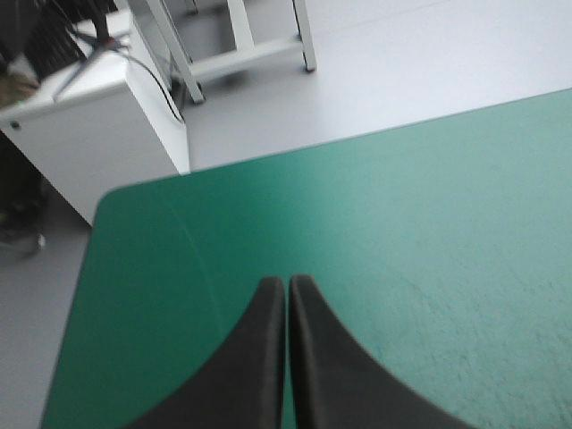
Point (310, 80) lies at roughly 186.2 cm from the camera.
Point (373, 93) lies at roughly 173.7 cm from the camera.
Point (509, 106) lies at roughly 57.5 cm from the camera.
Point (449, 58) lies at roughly 177.9 cm from the camera.
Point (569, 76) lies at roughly 158.8 cm from the camera.
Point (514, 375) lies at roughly 38.8 cm from the camera.
